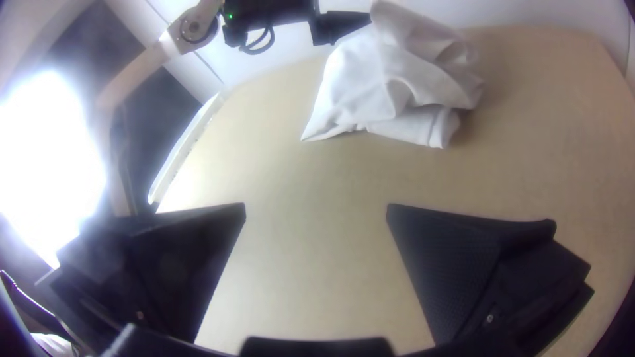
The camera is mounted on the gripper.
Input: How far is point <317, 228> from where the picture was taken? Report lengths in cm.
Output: 28.0
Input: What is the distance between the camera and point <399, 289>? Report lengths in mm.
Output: 181
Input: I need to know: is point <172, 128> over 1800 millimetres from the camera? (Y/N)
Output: N
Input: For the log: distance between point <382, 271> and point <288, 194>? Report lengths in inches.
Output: 7.5
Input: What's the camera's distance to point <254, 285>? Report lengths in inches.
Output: 10.6
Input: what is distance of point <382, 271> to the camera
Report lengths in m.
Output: 0.203
